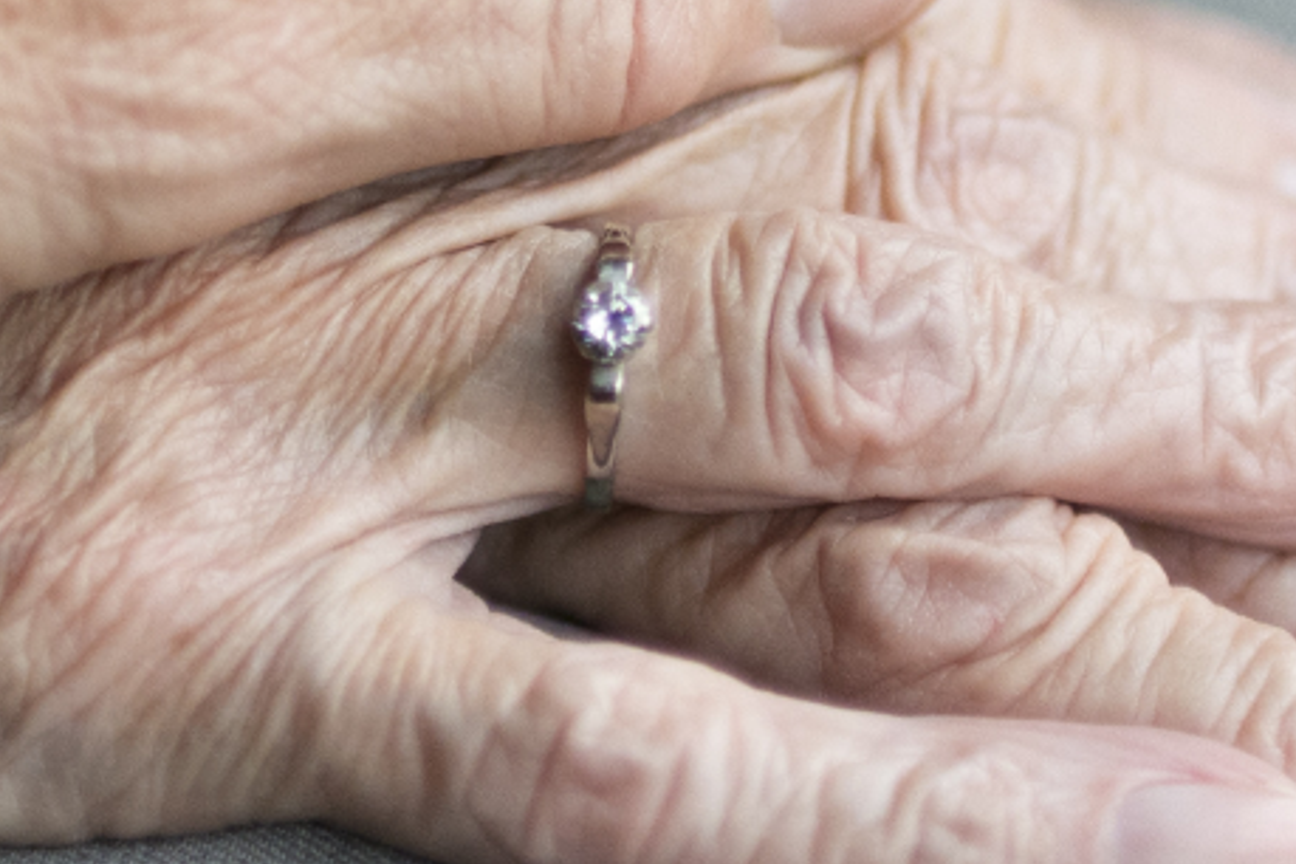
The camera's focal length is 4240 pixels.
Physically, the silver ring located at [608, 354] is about 19 millimeters in length.
